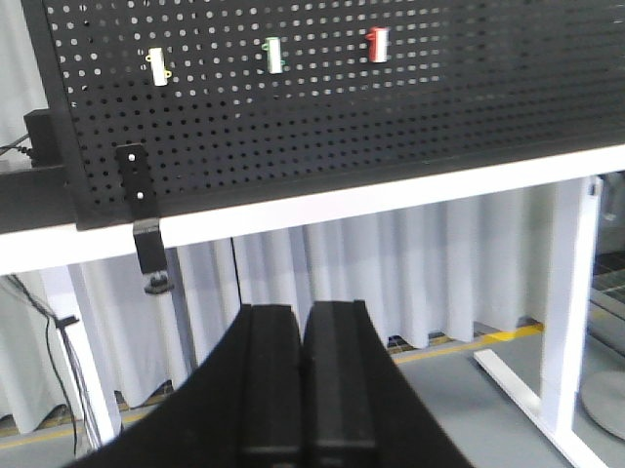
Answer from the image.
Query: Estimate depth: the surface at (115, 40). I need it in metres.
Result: Around 0.516 m
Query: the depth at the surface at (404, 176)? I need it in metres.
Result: Around 0.646 m
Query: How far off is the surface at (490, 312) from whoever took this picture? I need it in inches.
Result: Around 66.6 in
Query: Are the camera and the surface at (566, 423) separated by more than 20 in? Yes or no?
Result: Yes
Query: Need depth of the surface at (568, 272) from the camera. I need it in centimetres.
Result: Around 108.3 cm
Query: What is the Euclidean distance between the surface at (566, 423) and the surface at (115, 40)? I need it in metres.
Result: Around 1.334 m
